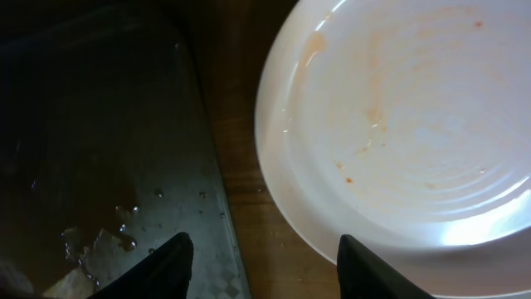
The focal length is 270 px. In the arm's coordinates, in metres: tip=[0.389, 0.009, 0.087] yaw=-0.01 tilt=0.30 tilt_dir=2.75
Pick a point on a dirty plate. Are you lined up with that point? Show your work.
Dirty plate: at (393, 106)
Where the gripper would land: (299, 167)
Offset right in the picture ≈ 0.049 m
Offset up in the picture ≈ 0.039 m
Picture right, in the arm's axes = (cos(yaw), sin(yaw)) = (cos(-0.01), sin(-0.01)) = (1.000, -0.010)
Picture up, in the arm's axes = (-sin(yaw), cos(yaw)) = (0.010, 1.000)
Move = offset right × picture right + offset up × picture up = 0.049 × (1.000, -0.010) + 0.039 × (0.010, 1.000) = (0.049, 0.039) m
Target = tip + move = (0.389, 0.009) + (0.049, 0.039) = (0.438, 0.048) m
Distance to move = √(0.049² + 0.039²) = 0.063 m
Lined up (within 0.02 m)? 0.063 ≥ 0.02, so no
